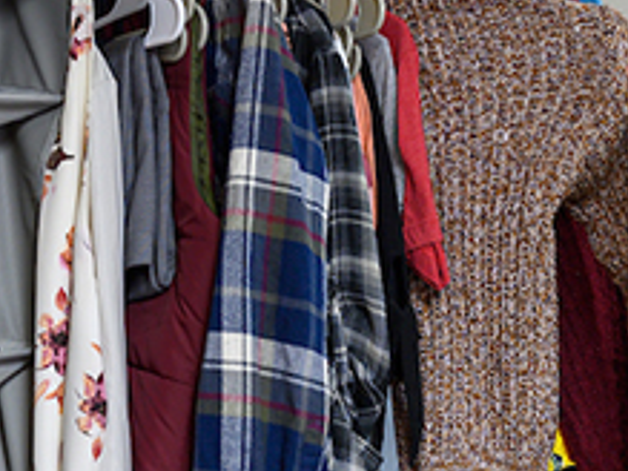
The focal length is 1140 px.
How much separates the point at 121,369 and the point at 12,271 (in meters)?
0.16

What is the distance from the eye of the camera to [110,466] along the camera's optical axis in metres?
1.26

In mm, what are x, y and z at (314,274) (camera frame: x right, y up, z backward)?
(3, -42, -1296)

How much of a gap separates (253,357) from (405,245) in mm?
294

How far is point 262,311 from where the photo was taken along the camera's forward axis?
4.21 feet

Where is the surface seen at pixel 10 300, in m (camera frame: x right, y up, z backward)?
(-0.33, -0.07, -1.29)

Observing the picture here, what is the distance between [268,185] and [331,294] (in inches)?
7.6

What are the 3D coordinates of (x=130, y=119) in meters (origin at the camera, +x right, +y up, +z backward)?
(-0.21, 0.13, -1.31)

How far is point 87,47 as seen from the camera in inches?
47.5

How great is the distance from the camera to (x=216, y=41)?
4.47 feet

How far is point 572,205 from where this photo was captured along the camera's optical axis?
1.53 m

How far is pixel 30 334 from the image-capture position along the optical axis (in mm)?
1288

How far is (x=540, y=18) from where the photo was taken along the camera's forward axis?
1493 millimetres

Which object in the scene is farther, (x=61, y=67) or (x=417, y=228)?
(x=417, y=228)

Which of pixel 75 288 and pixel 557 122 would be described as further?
pixel 557 122

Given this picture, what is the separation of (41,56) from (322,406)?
1.62 ft

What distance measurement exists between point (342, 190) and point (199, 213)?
7.8 inches

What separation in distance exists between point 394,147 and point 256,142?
0.29 metres

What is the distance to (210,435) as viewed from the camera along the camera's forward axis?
1275 mm

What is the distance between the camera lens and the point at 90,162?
1227 mm
